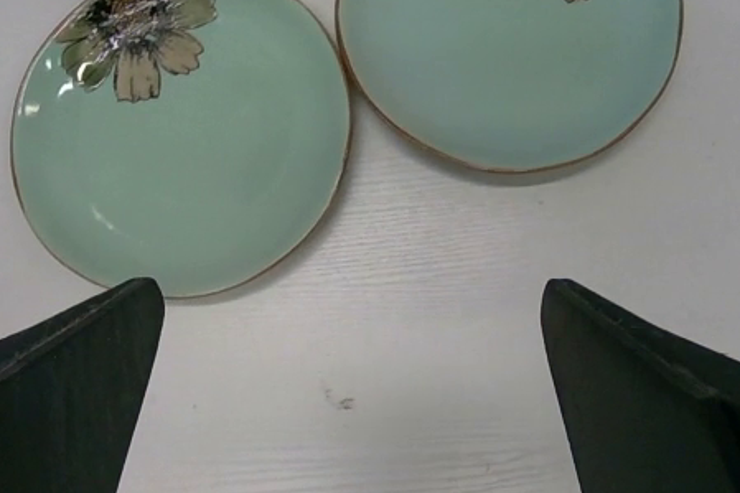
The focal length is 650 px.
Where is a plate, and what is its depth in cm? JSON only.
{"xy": [182, 116], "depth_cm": 38.0}
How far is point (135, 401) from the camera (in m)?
0.135
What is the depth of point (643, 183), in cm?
36.3
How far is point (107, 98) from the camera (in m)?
0.383
